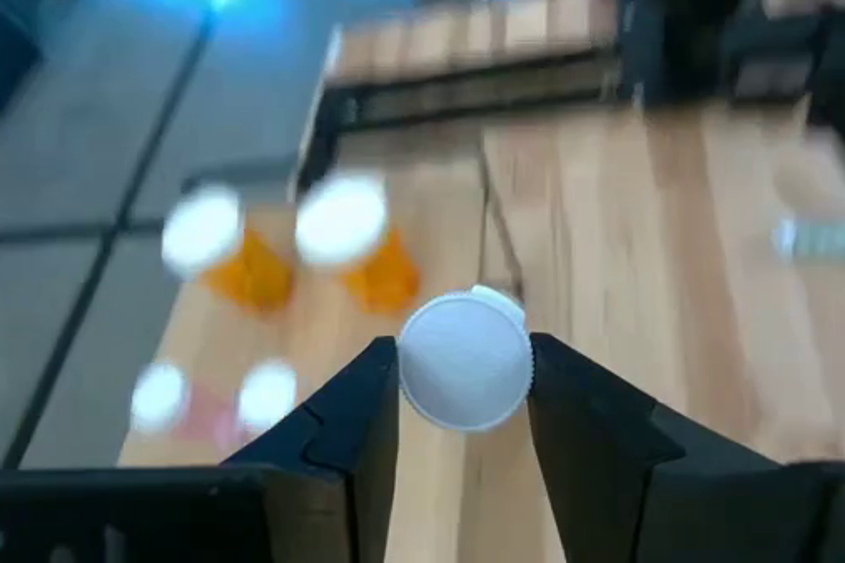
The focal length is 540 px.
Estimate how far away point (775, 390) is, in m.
0.348
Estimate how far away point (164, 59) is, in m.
2.431
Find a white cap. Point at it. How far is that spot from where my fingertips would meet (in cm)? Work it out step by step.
Where the fingertips would meet: at (459, 362), depth ≈ 11.0 cm
White cap: at (206, 221), depth ≈ 27.7 cm
Ahead = object depth − fingertip depth = 27.7 − 11.0 = 16.7 cm
Right of the fingertips ≈ -11.4 cm
Down from the fingertips ≈ -4.3 cm
Total distance = √(ahead² + right² + down²) = √(16.7² + (-11.4)² + (-4.3)²) = 20.7 cm
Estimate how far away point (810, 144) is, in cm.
42.4
